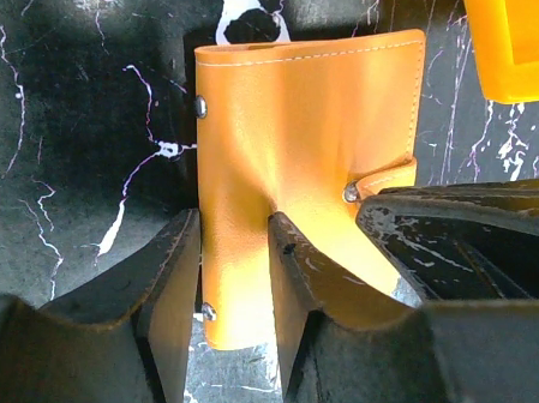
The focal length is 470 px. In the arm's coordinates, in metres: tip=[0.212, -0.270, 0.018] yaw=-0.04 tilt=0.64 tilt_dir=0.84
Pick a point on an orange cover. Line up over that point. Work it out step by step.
Orange cover: pixel (310, 118)
Where the gripper would land: (232, 222)
Error right in the picture ≈ 0.024 m
Error up in the picture ≈ 0.034 m
Picture right, in the arm's axes = (cos(yaw), sin(yaw)) = (cos(-0.04), sin(-0.04)) = (0.999, -0.040)
Picture up, in the arm's axes = (-sin(yaw), cos(yaw)) = (0.040, 0.999)
Move = error right * picture right + error up * picture up = 0.024 * (0.999, -0.040) + 0.034 * (0.040, 0.999) = (0.025, 0.033) m
Goal = tip + move = (0.212, -0.270) + (0.025, 0.033) = (0.237, -0.237) m
Distance to move = sqrt(0.025^2 + 0.033^2) = 0.041 m
Lined up before moving (within 0.02 m)? 0.041 >= 0.02, so no
